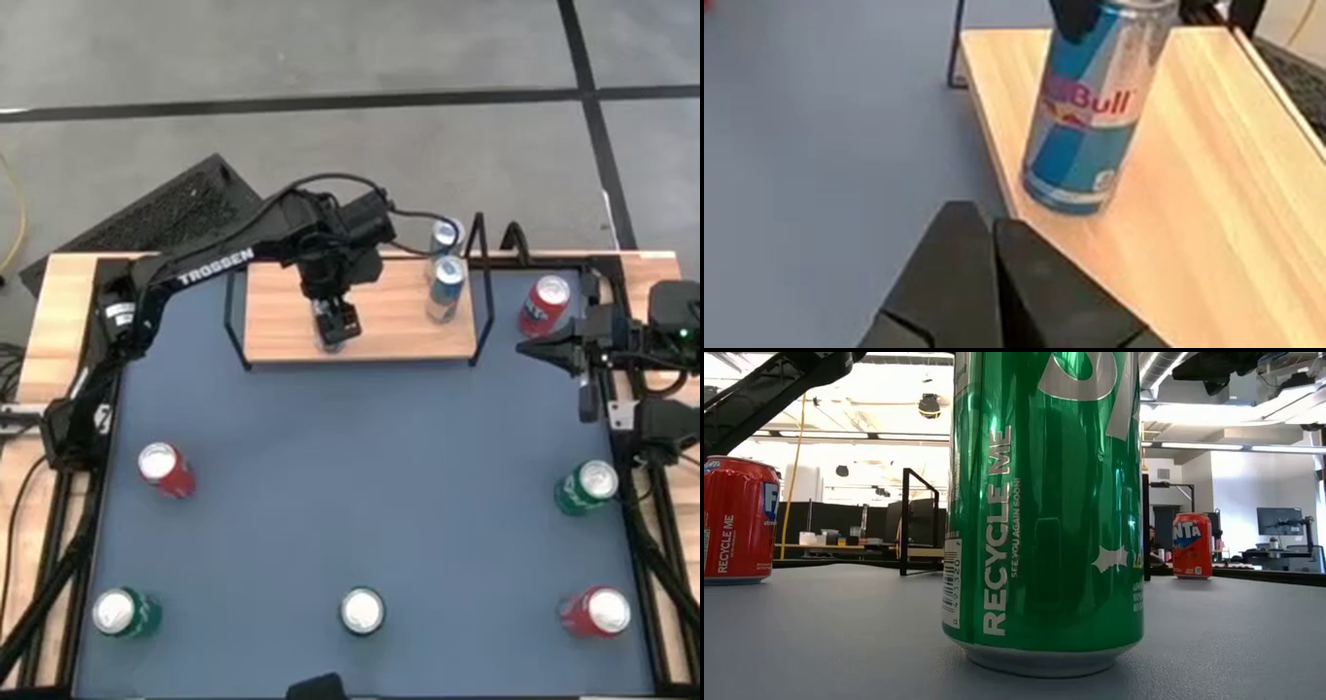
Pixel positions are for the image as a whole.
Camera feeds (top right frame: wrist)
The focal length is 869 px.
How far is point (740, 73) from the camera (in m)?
0.604
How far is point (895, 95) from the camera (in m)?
0.604
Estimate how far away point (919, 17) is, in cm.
68.2
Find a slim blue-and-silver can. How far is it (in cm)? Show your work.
Pixel: (1085, 100)
Edge pixels: (1047, 58), (1148, 93)
Apparent size = √((1148 − 1047)² + (93 − 58)²) = 107 px
True size ≈ 5.1 cm
Distance = focal length × true size ÷ apparent size = 869 × 5.1 ÷ 107 = 41.4 cm
